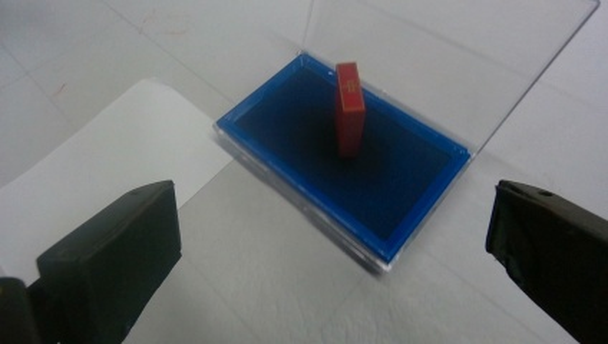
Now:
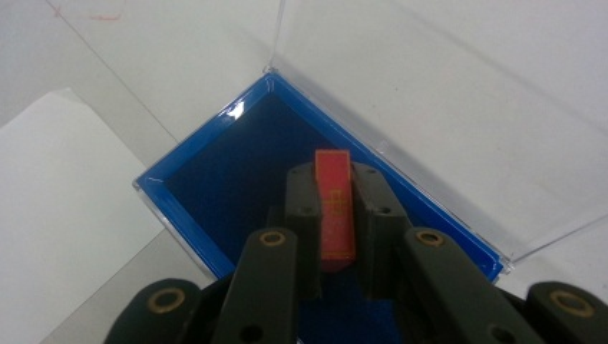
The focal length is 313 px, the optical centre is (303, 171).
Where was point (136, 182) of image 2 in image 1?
[216, 124]
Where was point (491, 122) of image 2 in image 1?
[459, 80]
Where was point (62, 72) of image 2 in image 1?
[148, 68]
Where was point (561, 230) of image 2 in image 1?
[513, 143]
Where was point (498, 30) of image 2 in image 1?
[459, 23]
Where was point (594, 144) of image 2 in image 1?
[532, 89]
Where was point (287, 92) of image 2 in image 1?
[314, 64]
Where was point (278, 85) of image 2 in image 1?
[308, 61]
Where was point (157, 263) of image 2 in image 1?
[230, 180]
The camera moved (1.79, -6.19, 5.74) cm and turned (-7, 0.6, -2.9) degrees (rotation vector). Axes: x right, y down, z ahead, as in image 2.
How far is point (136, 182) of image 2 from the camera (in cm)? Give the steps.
Match in image 1: (216, 124)
Lens distortion: small
Corrected for the turn = (216, 124) rotated by (7, -0.6, 2.9) degrees = (214, 79)
Disparity in y = 79 - 182 = -103 px
Pixels from centre = 79 - 171 = -92 px
Depth = (focal length * move down - pixels from centre * move ahead) / disparity = (313 * (-6.19) - (-92) * 5.74) / (-103) = (-1937.47 - (-528.08)) / (-103) = -1409.39 / (-103) = 13.7 cm
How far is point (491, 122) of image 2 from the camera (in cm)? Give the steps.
Match in image 1: (459, 80)
Lens distortion: small
Corrected for the turn = (459, 80) rotated by (7, -0.6, 2.9) degrees = (467, 46)
Disparity in y = 46 - 122 = -76 px
Pixels from centre = 46 - 171 = -125 px
Depth = (focal length * move down - pixels from centre * move ahead) / disparity = (313 * (-6.19) - (-125) * 5.74) / (-76) = (-1937.47 - (-717.5)) / (-76) = -1219.97 / (-76) = 16.1 cm
